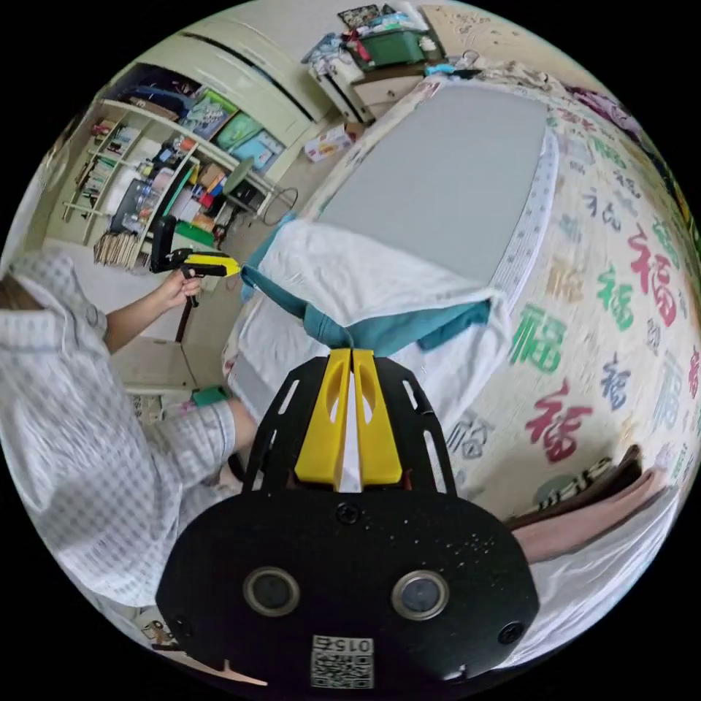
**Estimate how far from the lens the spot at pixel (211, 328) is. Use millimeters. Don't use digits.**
Two thousand sixty-seven millimetres.

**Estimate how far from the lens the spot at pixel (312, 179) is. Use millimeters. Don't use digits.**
One thousand six hundred eight millimetres.

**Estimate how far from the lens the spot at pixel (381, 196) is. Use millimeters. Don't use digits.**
Four hundred ninety-eight millimetres.

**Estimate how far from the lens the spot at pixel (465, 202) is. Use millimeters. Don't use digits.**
Three hundred ninety-four millimetres.

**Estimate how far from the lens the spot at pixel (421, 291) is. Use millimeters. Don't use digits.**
Four hundred three millimetres.

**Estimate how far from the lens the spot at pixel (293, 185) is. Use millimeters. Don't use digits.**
One thousand seven hundred twenty-seven millimetres.

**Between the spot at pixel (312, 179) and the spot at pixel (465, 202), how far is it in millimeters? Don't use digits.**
One thousand nine hundred eighty-six millimetres.

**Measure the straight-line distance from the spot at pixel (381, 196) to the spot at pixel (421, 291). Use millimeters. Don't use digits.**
Three hundred fifty-five millimetres.

